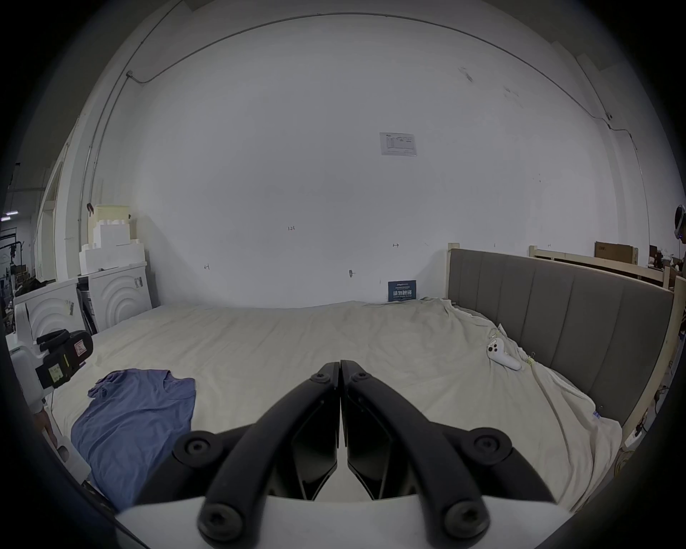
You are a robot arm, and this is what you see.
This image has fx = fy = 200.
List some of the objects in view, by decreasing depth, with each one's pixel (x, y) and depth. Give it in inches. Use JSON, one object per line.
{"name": "dark blue sign", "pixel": [397, 290], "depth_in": 47.4}
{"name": "white paper notice", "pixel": [392, 144], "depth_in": 41.7}
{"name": "white game controller", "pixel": [496, 352], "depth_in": 18.2}

